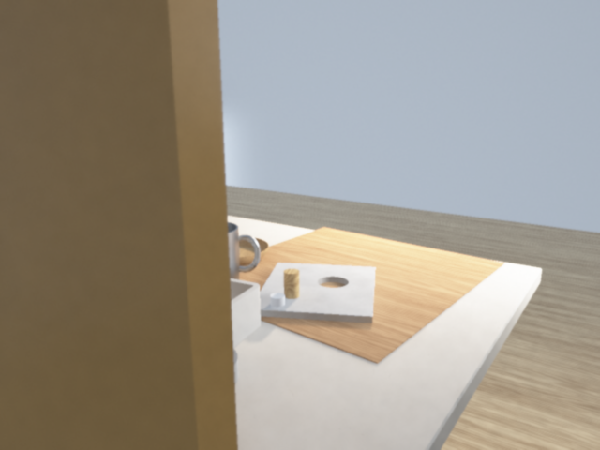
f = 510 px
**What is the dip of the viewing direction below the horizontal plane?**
Roughly 15 degrees.

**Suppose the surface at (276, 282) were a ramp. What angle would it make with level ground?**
Roughly 0 degrees.

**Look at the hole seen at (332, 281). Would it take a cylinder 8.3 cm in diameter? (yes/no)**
No.

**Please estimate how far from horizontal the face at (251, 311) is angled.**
Roughly 90 degrees.

